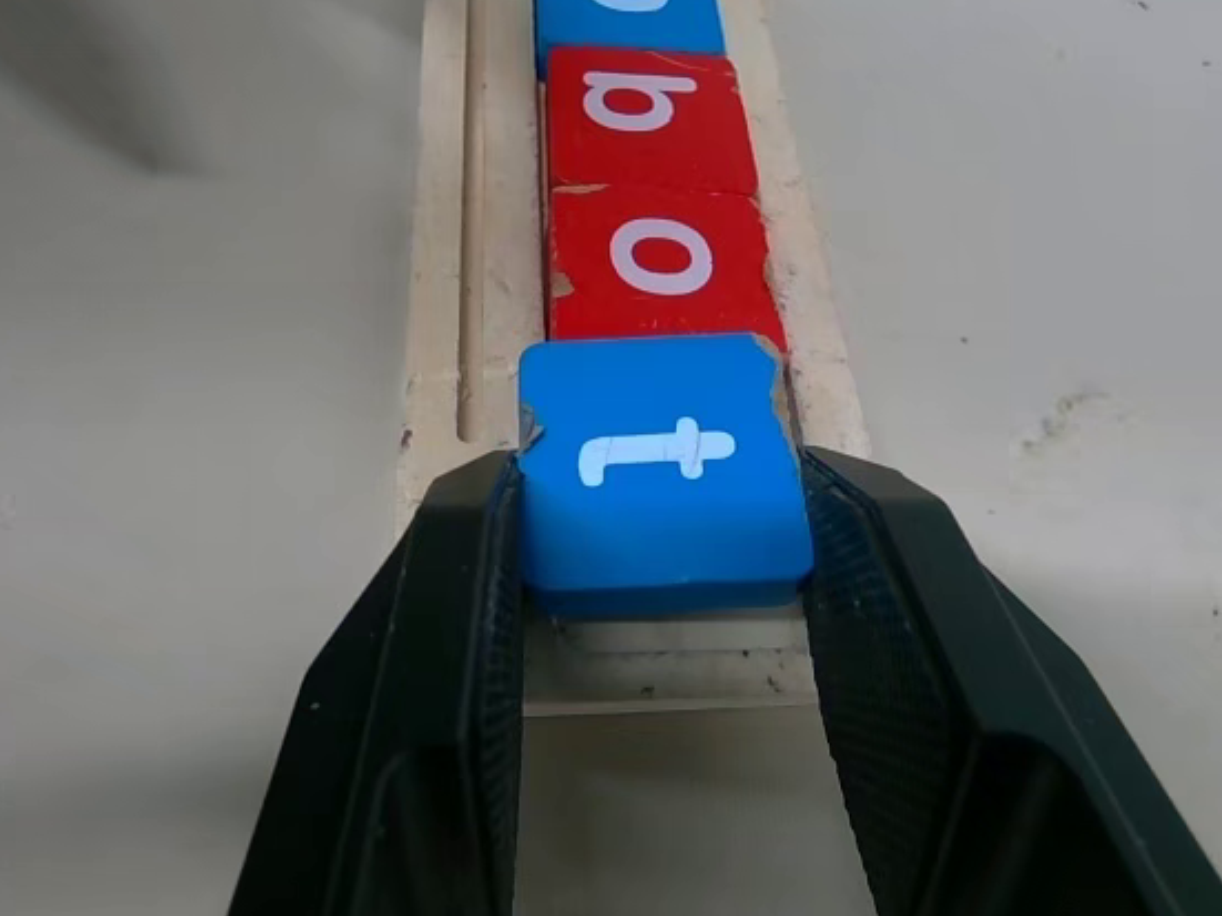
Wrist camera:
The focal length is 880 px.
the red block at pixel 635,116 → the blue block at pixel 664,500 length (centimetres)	7
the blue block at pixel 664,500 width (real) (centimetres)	3
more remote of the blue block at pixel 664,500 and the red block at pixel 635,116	red block
